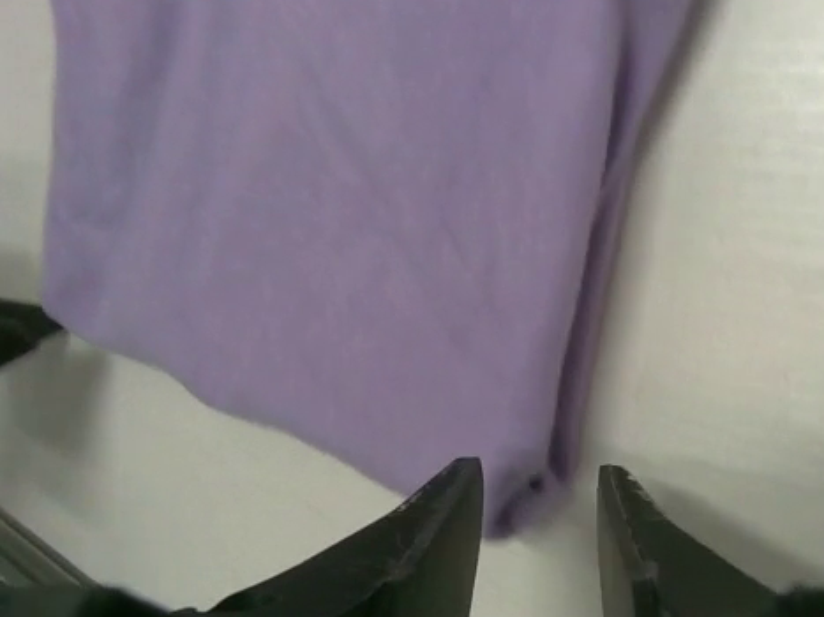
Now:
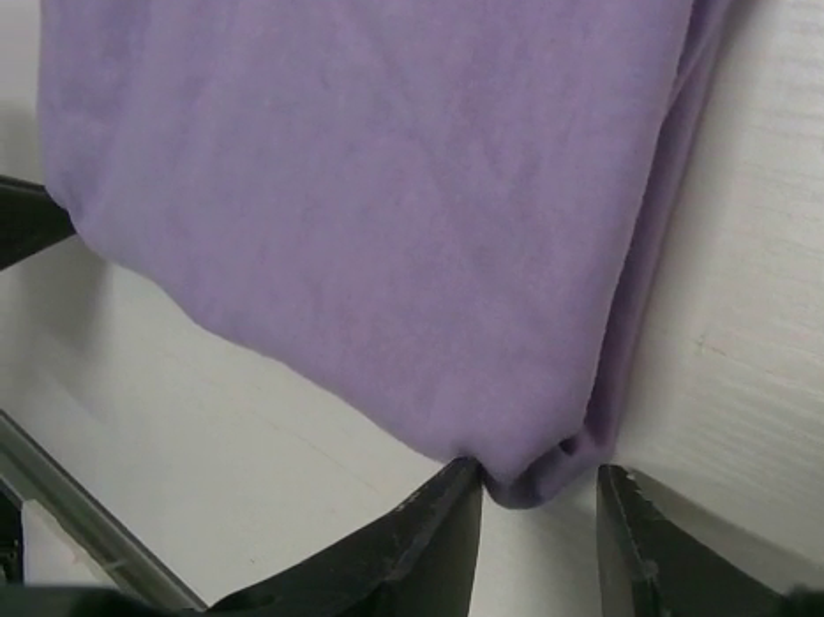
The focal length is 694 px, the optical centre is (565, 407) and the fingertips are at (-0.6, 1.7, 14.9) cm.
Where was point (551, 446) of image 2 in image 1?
[521, 483]
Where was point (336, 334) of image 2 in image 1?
[331, 402]
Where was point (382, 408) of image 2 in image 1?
[373, 460]
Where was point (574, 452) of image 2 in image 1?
[540, 488]
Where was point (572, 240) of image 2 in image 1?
[529, 317]
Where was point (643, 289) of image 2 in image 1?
[588, 354]
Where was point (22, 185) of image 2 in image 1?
[14, 305]
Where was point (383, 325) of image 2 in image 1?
[373, 393]
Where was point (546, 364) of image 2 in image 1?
[512, 416]
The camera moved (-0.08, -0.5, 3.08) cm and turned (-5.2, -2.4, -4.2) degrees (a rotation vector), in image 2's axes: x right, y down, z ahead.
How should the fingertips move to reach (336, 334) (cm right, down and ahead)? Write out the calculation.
In image 1: (331, 402)
Lens distortion: small
Without the rotation = (331, 402) rotated by (5.2, 2.4, 4.2) degrees = (365, 323)
Disparity in x = 365 - 336 = 29 px
Pixels from centre = 365 - 565 = -200 px
Depth = (focal length * move right - pixels from centre * move ahead) / disparity = (694 * (-0.08) - (-200) * 3.08) / 29 = (-55.52 - (-616)) / 29 = 560.48 / 29 = 19.3 cm
Right of the camera = (x - centre x) * depth / focal length = (336 - 565) * 19.3 / 694 = -6.4 cm
Down from the camera = (y - centre y) * depth / focal length = (334 - 407) * 19.3 / 694 = -2.0 cm
Offset = (right, down, depth) - fingertips = (-6.4, -2.0, 19.3) - (-0.6, 1.7, 14.9) = (-5.8, -3.7, 4.4) cm
If I closed now, would that point be between the fingertips? no
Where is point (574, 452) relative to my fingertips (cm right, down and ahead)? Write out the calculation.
In image 1: (540, 488)
Lens distortion: small
Without the rotation = (540, 488) rotated by (5.2, 2.4, 4.2) degrees = (566, 424)
Disparity in y = 424 - 452 = -28 px
Pixels from centre = 424 - 407 = 17 px
Depth = (focal length * move down - pixels from centre * move ahead) / disparity = (694 * (-0.5) - 17 * 3.08) / (-28) = (-347 - 52.36) / (-28) = -399.36 / (-28) = 14.3 cm
Right of the camera = (x - centre x) * depth / focal length = (574 - 565) * 14.3 / 694 = 0.2 cm
Down from the camera = (y - centre y) * depth / focal length = (452 - 407) * 14.3 / 694 = 0.9 cm
Offset = (right, down, depth) - fingertips = (0.2, 0.9, 14.3) - (-0.6, 1.7, 14.9) = (0.8, -0.8, -0.6) cm
If I closed now, would that point be between the fingertips? maybe
